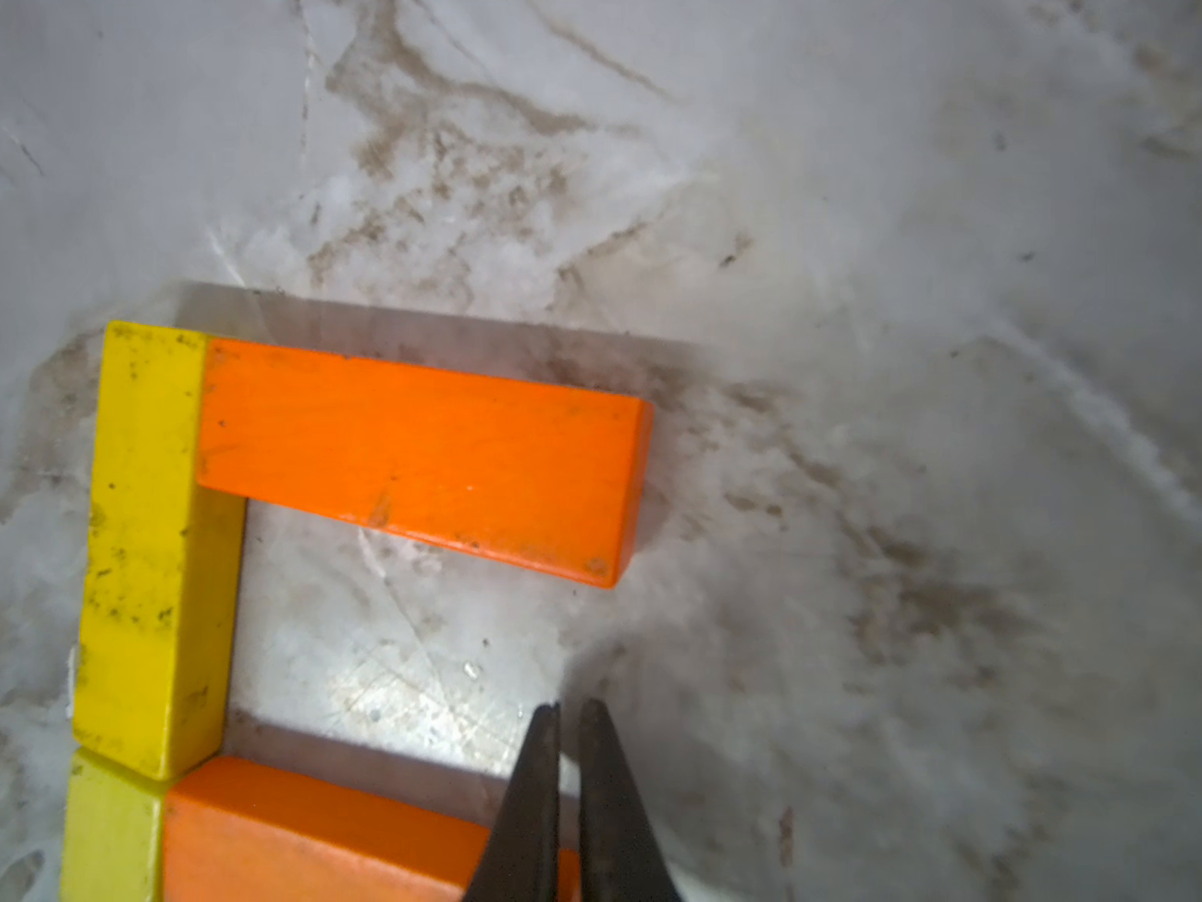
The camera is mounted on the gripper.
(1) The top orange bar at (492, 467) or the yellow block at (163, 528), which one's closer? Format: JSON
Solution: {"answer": "top orange bar"}
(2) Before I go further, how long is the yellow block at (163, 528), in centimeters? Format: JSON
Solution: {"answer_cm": 8.8}
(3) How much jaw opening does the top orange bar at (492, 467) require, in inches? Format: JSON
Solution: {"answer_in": 1.1}
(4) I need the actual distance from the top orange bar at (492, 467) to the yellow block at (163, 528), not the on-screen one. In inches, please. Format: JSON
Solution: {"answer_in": 3.0}
